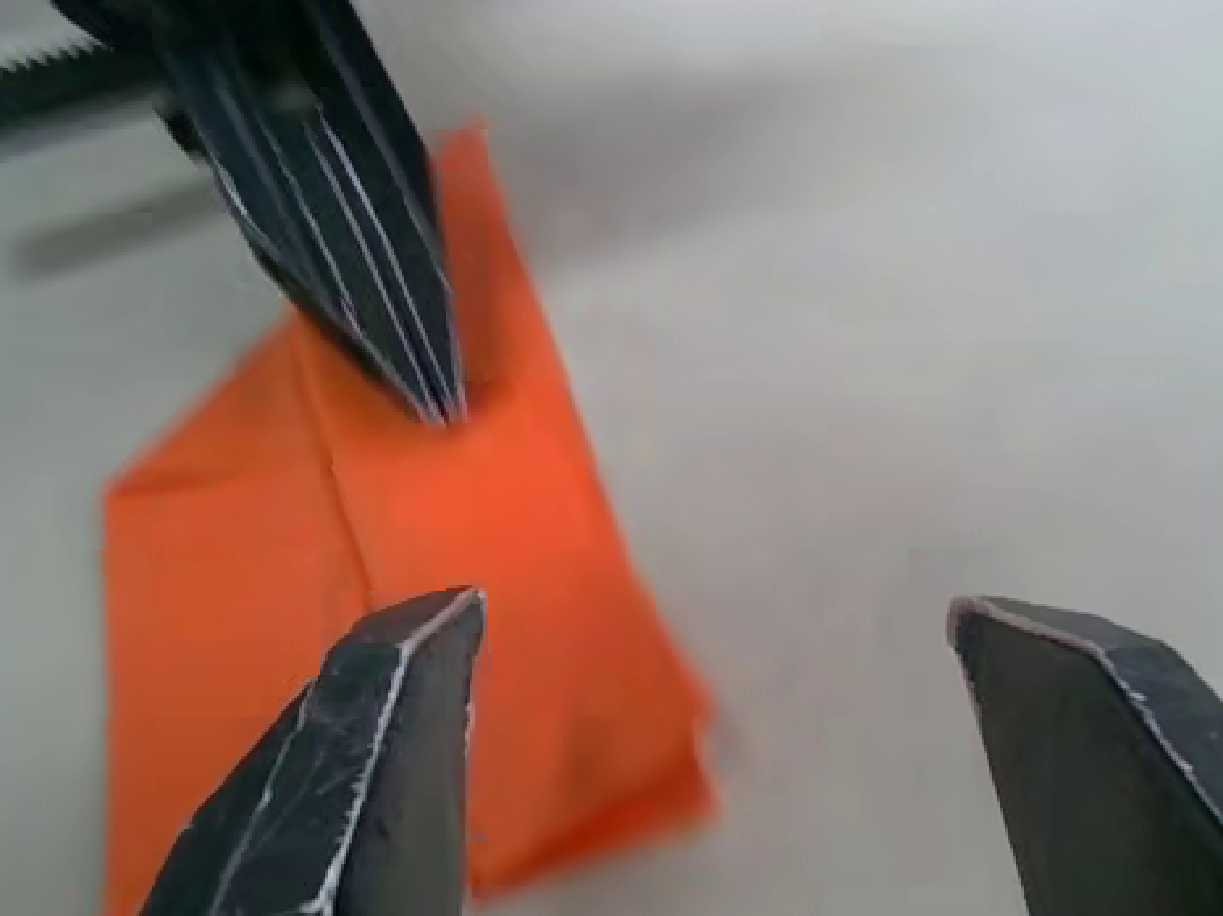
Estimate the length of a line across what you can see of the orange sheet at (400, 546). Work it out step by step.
Real size ≈ 7.2 cm
Opposite edges: (111, 662), (594, 470)
Size in the image = sqrt((594 - 111)^2 + (662 - 470)^2) = 520 px
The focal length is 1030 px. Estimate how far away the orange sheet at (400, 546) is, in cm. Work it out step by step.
Depth = focal length * real size / size in the image = 1030 * 7.2 / 520 = 14.3 cm
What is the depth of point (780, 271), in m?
0.17
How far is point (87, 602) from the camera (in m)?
0.14
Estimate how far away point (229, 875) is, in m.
0.06
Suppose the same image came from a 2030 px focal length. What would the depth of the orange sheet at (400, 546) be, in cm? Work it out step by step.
Depth = focal length * real size / size in the image = 2030 * 7.2 / 520 = 28.1 cm
